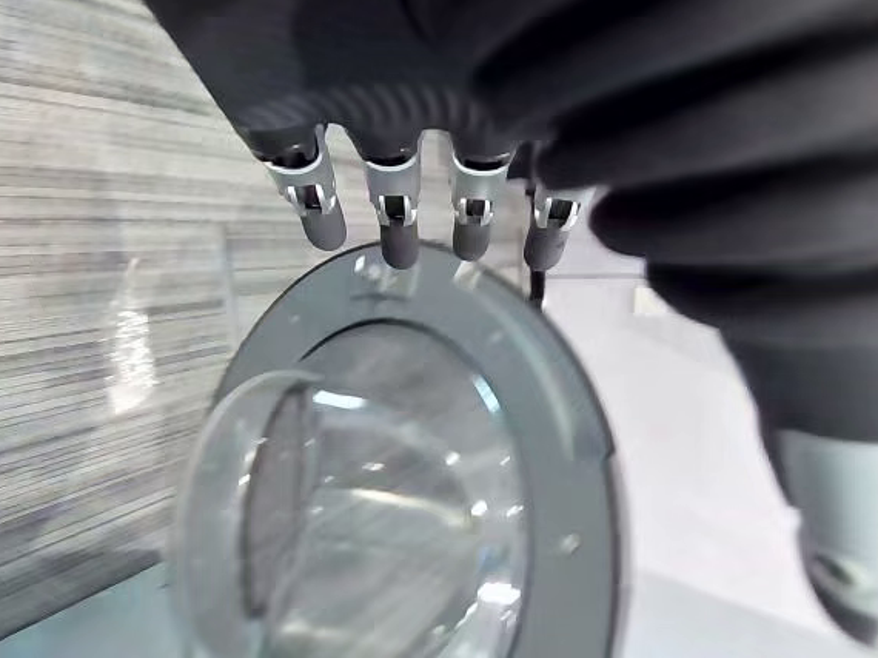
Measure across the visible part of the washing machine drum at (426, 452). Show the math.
Physical size ≈ 26.0 cm
Endpoints: (194, 452), (612, 452)
Size in the image = 612 - 194 = 418 px
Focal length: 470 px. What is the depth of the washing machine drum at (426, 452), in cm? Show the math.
Depth = focal length · physical size / size in the image = 470 · 26.0 / 418 = 29.2 cm
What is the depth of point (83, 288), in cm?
54.1
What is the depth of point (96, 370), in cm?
55.9
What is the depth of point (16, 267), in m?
0.492
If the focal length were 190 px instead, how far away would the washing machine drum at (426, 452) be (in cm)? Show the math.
Depth = focal length · physical size / size in the image = 190 · 26.0 / 418 = 11.8 cm
